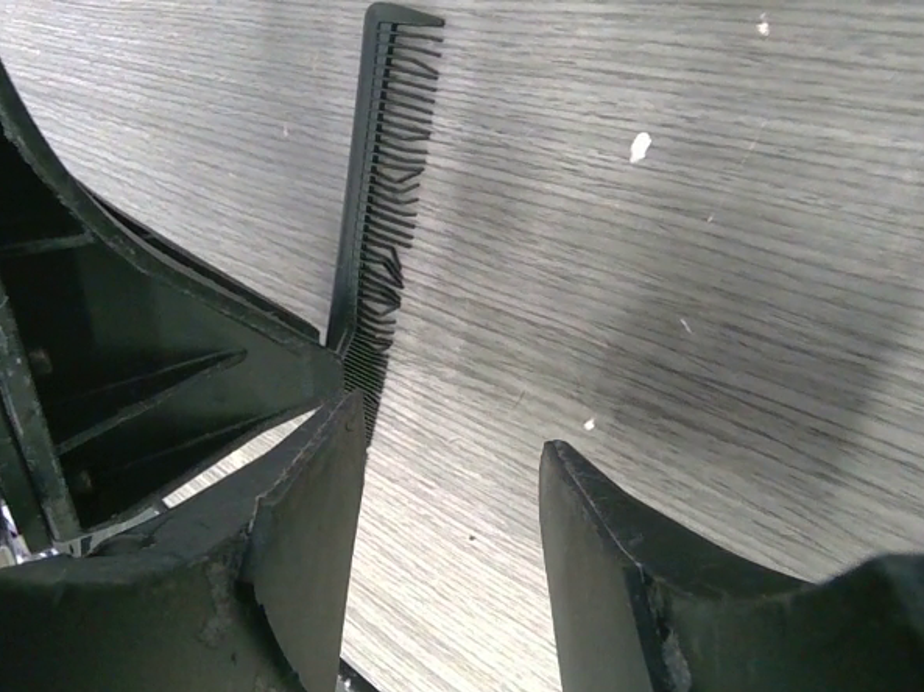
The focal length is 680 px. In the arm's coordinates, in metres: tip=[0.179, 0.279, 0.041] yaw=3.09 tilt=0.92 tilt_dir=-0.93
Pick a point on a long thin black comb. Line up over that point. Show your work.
Long thin black comb: at (399, 53)
Spot straight below the gripper: (517, 424)
Gap right in the image ≈ -0.036 m
Gap up in the image ≈ 0.091 m
Image right, in the arm's axes = (cos(yaw), sin(yaw)) = (cos(3.09), sin(3.09)) = (-0.999, 0.052)
Image up, in the arm's axes = (-sin(yaw), cos(yaw)) = (-0.052, -0.999)
Move = gap right * image right + gap up * image up = -0.036 * (-0.999, 0.052) + 0.091 * (-0.052, -0.999) = (0.031, -0.093) m
Target = tip + move = (0.179, 0.279) + (0.031, -0.093) = (0.210, 0.186) m
Distance to move = sqrt(0.031^2 + (-0.093)^2) = 0.098 m
Lined up before the move (within 0.02 m)? 0.098 >= 0.02, so no
